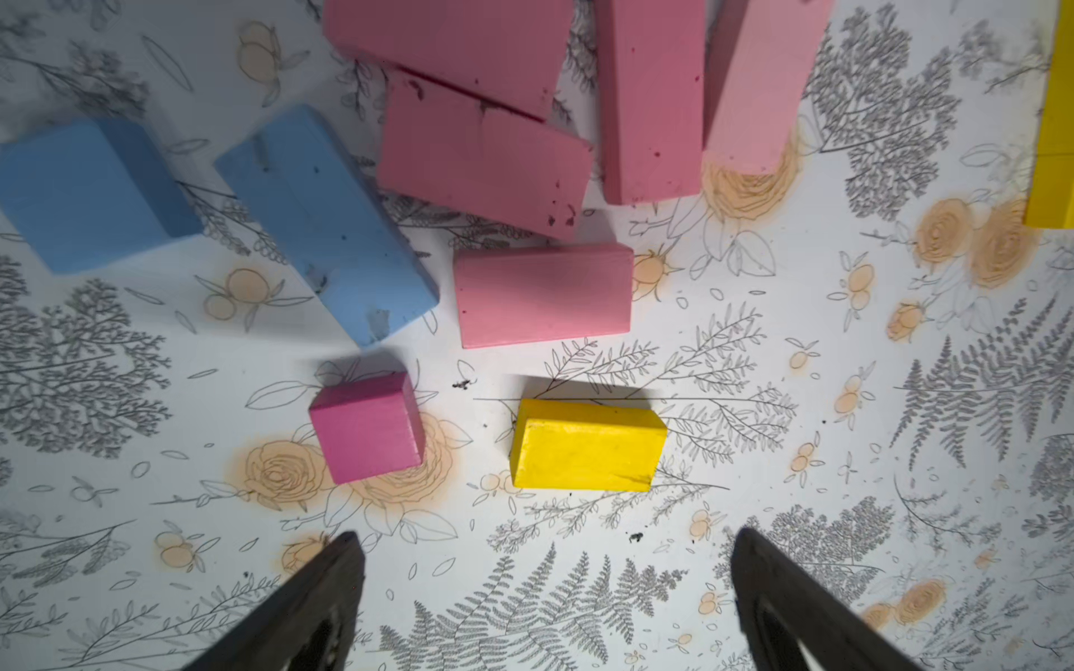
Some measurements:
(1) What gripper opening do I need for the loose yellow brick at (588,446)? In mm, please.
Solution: About 33 mm.
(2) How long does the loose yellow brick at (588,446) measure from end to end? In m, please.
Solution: About 0.062 m.
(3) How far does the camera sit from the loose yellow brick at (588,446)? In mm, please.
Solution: About 148 mm.
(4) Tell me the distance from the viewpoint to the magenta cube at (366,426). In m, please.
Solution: About 0.127 m.
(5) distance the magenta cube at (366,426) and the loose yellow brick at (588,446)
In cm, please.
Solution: About 8.1 cm.
